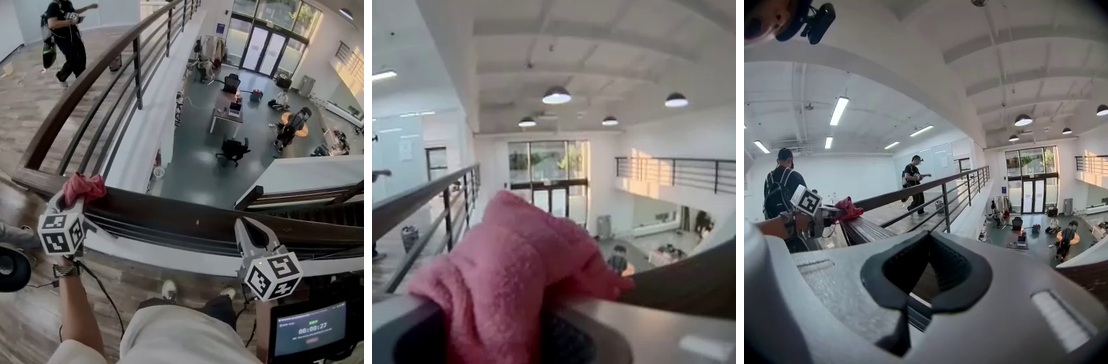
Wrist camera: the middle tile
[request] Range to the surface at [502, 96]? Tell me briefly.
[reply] The z-distance from the camera to the surface at [502, 96] is 6264 mm.
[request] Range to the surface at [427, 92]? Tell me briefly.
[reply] The z-distance from the camera to the surface at [427, 92] is 3666 mm.
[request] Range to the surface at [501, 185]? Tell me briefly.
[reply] The z-distance from the camera to the surface at [501, 185] is 7423 mm.
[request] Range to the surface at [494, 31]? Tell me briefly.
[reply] The z-distance from the camera to the surface at [494, 31] is 3029 mm.
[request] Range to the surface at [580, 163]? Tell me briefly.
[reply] The z-distance from the camera to the surface at [580, 163] is 8752 mm.
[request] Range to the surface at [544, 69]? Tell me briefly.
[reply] The z-distance from the camera to the surface at [544, 69] is 4785 mm.
